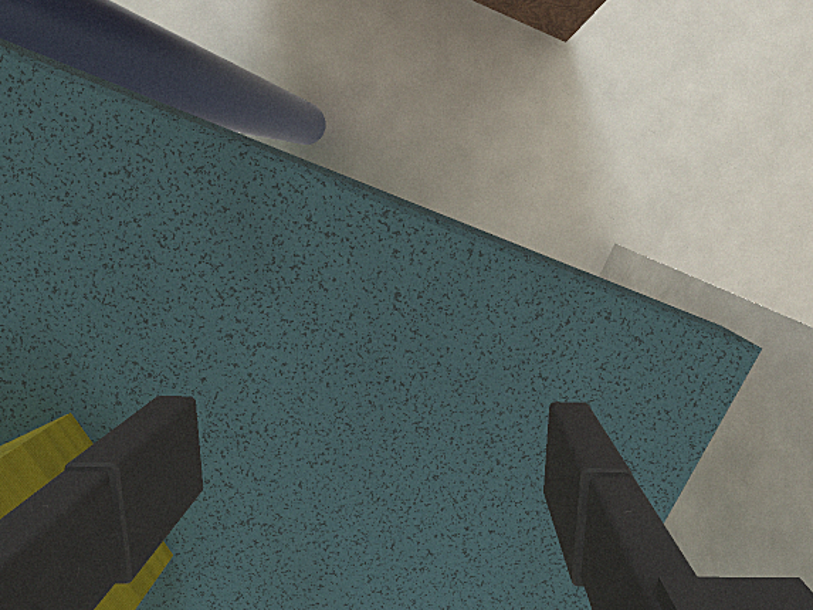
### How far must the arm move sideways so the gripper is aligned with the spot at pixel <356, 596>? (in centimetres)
left 1.8

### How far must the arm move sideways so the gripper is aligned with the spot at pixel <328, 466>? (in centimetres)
left 2.6

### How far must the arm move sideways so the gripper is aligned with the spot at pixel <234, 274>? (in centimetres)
left 5.4

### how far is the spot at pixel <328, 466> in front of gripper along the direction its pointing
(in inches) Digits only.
2.1

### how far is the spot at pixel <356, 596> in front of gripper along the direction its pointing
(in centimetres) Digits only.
5.5

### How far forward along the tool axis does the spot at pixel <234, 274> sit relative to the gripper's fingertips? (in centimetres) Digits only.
5.2

